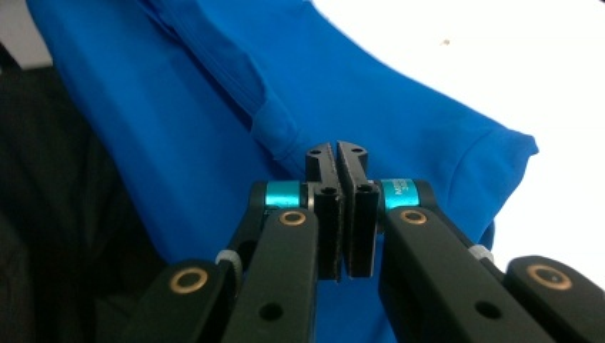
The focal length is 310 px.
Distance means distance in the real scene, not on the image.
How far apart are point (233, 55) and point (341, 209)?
12.1 centimetres

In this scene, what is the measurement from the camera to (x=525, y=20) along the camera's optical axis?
304mm

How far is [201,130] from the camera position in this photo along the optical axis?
0.532 ft

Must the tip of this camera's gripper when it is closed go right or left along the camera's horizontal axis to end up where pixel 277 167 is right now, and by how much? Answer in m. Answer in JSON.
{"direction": "left", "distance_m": 0.021}

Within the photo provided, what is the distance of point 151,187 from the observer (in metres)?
0.138

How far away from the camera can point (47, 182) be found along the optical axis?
27.1cm

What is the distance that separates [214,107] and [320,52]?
0.087 m

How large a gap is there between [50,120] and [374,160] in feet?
0.990

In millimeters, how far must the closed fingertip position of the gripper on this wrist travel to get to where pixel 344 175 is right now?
19

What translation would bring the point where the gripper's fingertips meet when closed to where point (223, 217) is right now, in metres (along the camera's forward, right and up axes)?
(0.019, -0.042, -0.013)

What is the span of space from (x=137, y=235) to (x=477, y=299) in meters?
0.336

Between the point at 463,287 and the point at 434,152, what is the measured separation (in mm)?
131

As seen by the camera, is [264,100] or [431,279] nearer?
[431,279]

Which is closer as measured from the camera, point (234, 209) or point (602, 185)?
point (234, 209)

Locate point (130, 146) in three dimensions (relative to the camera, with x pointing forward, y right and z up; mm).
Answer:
(152, -84, 12)

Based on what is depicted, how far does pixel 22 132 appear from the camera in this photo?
26.8 centimetres

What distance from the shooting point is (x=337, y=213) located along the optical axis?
0.274 feet

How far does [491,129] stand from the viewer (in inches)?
6.98

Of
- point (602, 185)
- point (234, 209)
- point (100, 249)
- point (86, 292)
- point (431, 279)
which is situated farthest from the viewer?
point (100, 249)

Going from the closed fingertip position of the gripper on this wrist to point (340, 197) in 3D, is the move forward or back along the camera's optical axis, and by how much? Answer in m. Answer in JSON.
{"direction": "back", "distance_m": 0.030}

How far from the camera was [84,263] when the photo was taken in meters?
0.284

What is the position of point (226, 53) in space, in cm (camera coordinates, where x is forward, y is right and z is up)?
(17.0, -4.2, 6.4)

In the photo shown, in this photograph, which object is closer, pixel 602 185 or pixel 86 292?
pixel 602 185

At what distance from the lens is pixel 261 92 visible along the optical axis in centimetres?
16.3

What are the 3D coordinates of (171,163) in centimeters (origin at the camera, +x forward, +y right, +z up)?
(14.4, -6.1, 0.3)

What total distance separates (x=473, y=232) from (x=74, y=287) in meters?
0.306

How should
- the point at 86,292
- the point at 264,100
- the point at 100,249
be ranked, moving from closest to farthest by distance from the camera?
the point at 264,100, the point at 86,292, the point at 100,249
